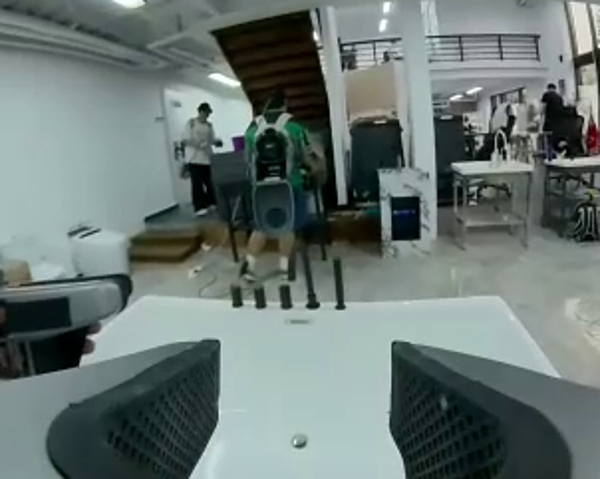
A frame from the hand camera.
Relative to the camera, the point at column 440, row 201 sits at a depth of 329 centimeters.
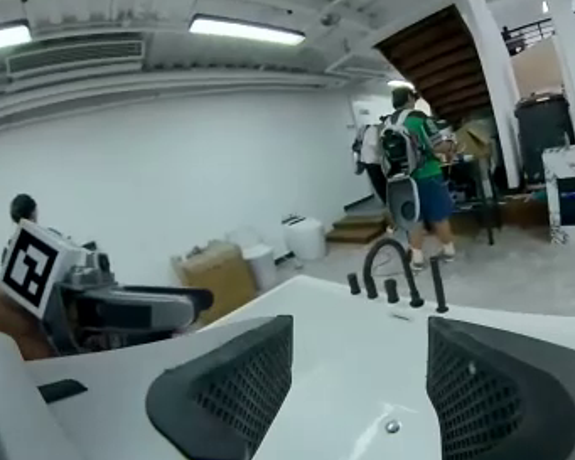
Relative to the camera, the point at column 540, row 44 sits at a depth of 177 centimeters.
